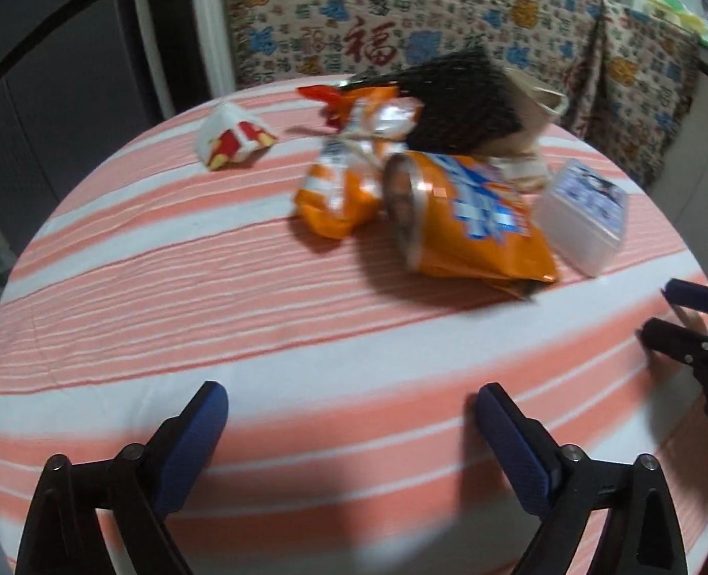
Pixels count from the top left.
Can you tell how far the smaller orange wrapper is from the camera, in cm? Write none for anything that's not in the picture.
15.0 cm
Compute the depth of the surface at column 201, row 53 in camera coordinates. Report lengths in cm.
43.9 cm
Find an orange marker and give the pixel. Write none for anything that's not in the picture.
none
